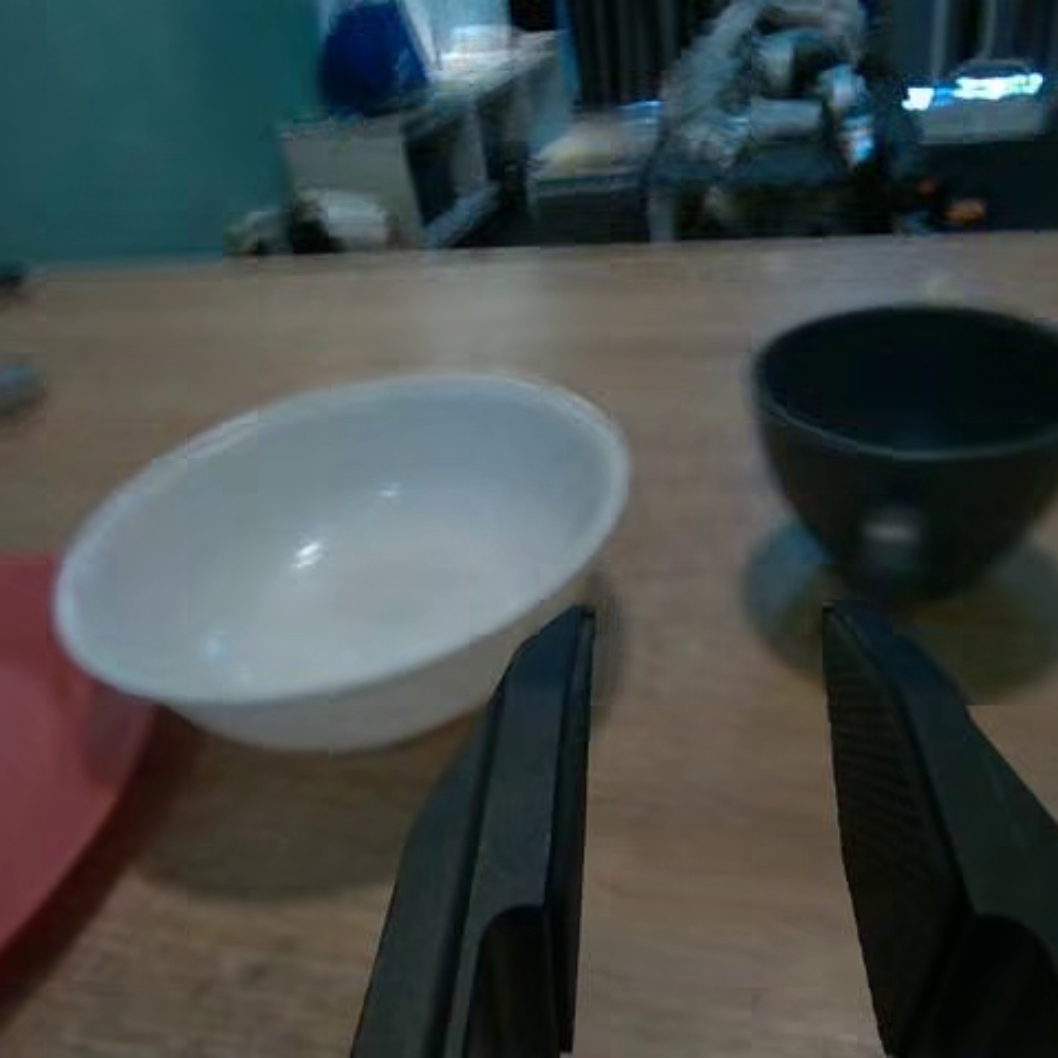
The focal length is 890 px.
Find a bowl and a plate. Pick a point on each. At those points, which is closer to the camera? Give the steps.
Bowl: pixel (318, 578), depth: about 29.4 cm
Plate: pixel (20, 750), depth: about 26.0 cm
Comparison: 26.0 < 29.4
Answer: plate
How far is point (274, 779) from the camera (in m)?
0.241
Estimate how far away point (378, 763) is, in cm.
24.2
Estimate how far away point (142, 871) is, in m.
0.222
